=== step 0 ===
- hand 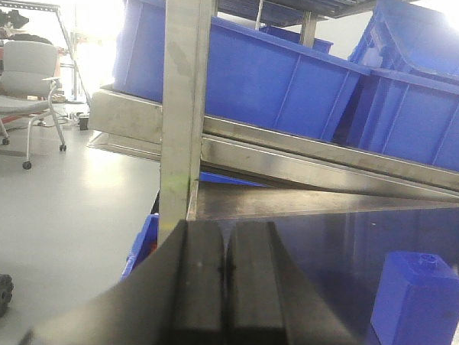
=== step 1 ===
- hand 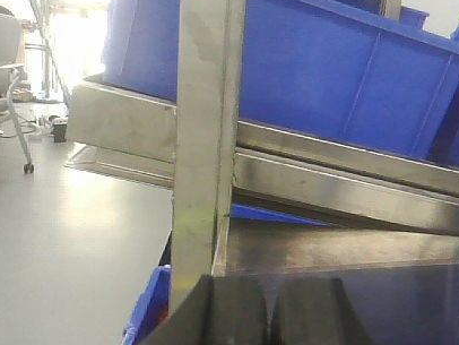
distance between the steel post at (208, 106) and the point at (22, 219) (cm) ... 195.4
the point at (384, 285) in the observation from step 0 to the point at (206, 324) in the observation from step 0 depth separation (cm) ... 24.3
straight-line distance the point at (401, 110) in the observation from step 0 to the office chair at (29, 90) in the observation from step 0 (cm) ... 265.3
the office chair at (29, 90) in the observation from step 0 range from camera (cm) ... 264.0
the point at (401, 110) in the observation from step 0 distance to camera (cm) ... 68.2
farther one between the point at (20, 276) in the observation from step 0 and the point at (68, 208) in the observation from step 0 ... point at (68, 208) in the observation from step 0
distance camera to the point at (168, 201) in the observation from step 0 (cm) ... 61.3
